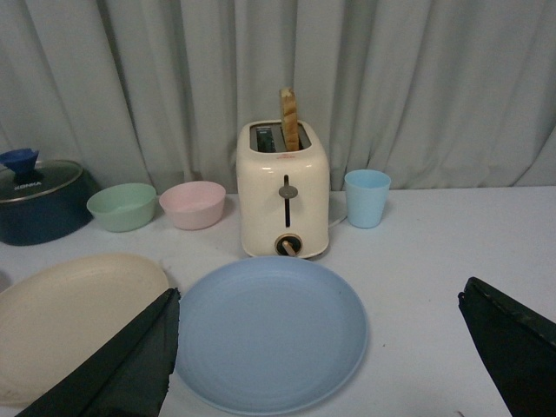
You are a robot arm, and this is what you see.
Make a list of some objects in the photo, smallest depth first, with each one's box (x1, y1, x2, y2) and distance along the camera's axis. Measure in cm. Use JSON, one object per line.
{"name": "blue plate", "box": [176, 256, 368, 415], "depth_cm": 40.1}
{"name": "beige plate", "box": [0, 253, 169, 405], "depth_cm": 42.5}
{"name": "cream toaster", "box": [236, 120, 329, 258], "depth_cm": 43.4}
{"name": "bread slice", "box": [280, 88, 300, 151], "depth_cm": 48.3}
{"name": "dark blue pot", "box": [0, 161, 98, 246], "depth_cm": 55.3}
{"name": "blue cup", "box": [345, 169, 391, 228], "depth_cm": 55.4}
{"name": "green bowl", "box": [87, 183, 156, 232], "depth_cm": 65.9}
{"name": "pink bowl", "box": [159, 181, 226, 230], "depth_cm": 66.3}

